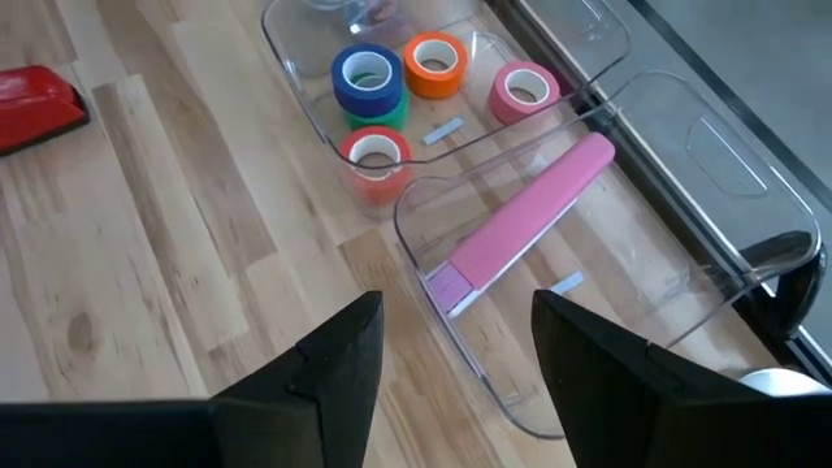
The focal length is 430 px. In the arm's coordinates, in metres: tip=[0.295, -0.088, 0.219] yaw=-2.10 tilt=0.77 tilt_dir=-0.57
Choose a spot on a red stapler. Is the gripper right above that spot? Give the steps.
Red stapler: at (42, 103)
Where the gripper would land: (423, 381)
Offset right in the image ≈ -0.316 m
Offset up in the image ≈ 0.208 m
Image right, in the arm's axes = (cos(yaw), sin(yaw)) = (cos(-2.10), sin(-2.10)) = (-0.505, -0.863)
Image up, in the arm's axes = (-sin(yaw), cos(yaw)) = (0.863, -0.505)
Move = offset right * image right + offset up * image up = -0.316 * (-0.505, -0.863) + 0.208 * (0.863, -0.505) = (0.339, 0.168) m
Goal = tip + move = (0.295, -0.088) + (0.339, 0.168) = (0.634, 0.080) m
Distance to move = sqrt(0.339^2 + 0.168^2) = 0.378 m
Lined up (within 0.02 m)? 0.378 >= 0.02, so no
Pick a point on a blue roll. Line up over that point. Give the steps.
Blue roll: at (368, 99)
Where the gripper would land: (423, 381)
Offset right in the image ≈ -0.050 m
Offset up in the image ≈ 0.219 m
Image right, in the arm's axes = (cos(yaw), sin(yaw)) = (cos(-2.10), sin(-2.10)) = (-0.505, -0.863)
Image up, in the arm's axes = (-sin(yaw), cos(yaw)) = (0.863, -0.505)
Move = offset right * image right + offset up * image up = -0.050 * (-0.505, -0.863) + 0.219 * (0.863, -0.505) = (0.214, -0.067) m
Goal = tip + move = (0.295, -0.088) + (0.214, -0.067) = (0.509, -0.155) m
Distance to move = sqrt(0.214^2 + (-0.067)^2) = 0.224 m
Lined up to begin with (within 0.02 m)? 0.224 >= 0.02, so no
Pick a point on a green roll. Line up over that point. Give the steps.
Green roll: at (394, 118)
Where the gripper would land: (423, 381)
Offset right in the image ≈ -0.029 m
Offset up in the image ≈ 0.223 m
Image right, in the arm's axes = (cos(yaw), sin(yaw)) = (cos(-2.10), sin(-2.10)) = (-0.505, -0.863)
Image up, in the arm's axes = (-sin(yaw), cos(yaw)) = (0.863, -0.505)
Move = offset right * image right + offset up * image up = -0.029 * (-0.505, -0.863) + 0.223 * (0.863, -0.505) = (0.207, -0.088) m
Goal = tip + move = (0.295, -0.088) + (0.207, -0.088) = (0.502, -0.176) m
Distance to move = sqrt(0.207^2 + (-0.088)^2) = 0.225 m
Lined up to begin with (within 0.02 m)? 0.225 >= 0.02, so no
